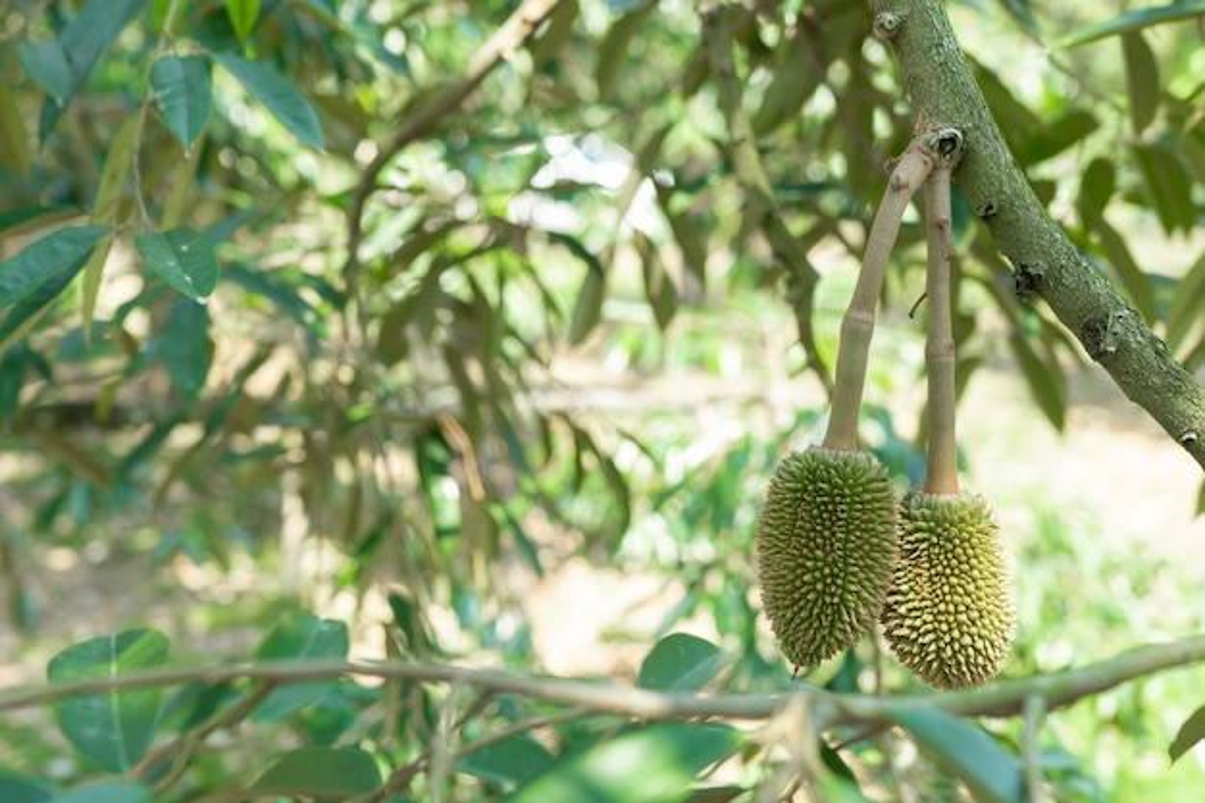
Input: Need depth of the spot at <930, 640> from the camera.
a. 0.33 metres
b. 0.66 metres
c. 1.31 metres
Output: c
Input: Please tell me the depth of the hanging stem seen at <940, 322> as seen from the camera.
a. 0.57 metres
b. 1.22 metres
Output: b
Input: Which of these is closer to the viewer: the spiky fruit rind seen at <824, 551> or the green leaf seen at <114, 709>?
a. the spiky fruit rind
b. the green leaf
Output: b
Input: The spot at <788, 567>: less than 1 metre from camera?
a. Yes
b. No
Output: b
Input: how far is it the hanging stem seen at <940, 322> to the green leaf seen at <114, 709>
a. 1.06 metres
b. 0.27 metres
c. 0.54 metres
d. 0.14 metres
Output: c
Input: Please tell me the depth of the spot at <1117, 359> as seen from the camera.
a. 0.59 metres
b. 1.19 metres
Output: b
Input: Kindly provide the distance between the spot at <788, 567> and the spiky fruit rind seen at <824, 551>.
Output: 0.03 metres
